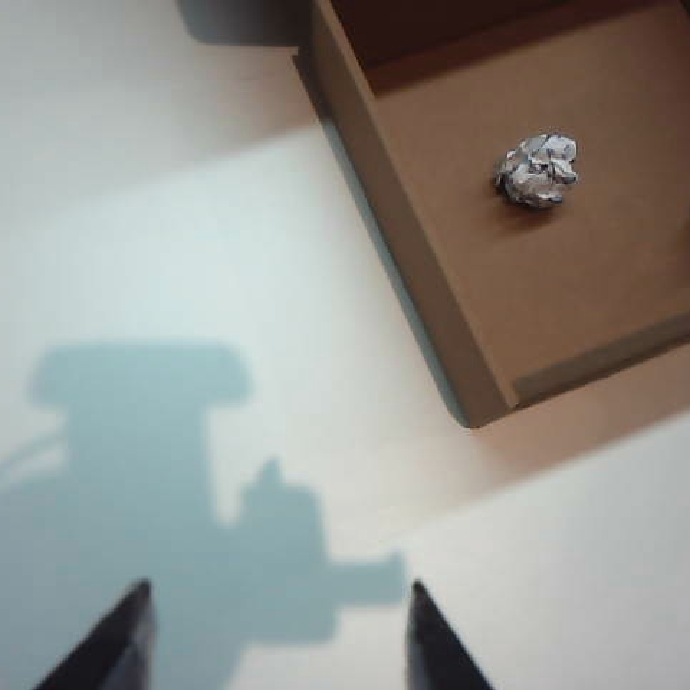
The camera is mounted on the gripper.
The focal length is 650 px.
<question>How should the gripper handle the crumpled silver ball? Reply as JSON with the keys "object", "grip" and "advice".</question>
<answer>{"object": "crumpled silver ball", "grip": "gentle pinch from the sides", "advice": "Close the fingers slowly so it isn't crushed, and lift it straight up to clear the box walls."}</answer>
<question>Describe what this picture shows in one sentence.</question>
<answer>A crumpled ball of silver foil lies in an open brown cardboard box on a white surface, with a shadow cast at the lower left and two dark gripper tips at the bottom edge.</answer>
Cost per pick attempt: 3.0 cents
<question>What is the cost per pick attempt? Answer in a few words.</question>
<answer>3.0 cents</answer>
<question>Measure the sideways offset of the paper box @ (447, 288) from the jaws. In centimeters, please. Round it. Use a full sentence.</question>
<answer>I need to move sideways to line up with the paper box @ (447, 288), and the move is 5 centimeters right.</answer>
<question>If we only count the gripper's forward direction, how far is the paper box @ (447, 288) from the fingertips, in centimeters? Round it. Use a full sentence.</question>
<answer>The paper box @ (447, 288) lies ahead of the gripper tips, along the gripper axis, by 16 centimeters.</answer>
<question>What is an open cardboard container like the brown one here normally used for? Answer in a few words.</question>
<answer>Holding or storing items</answer>
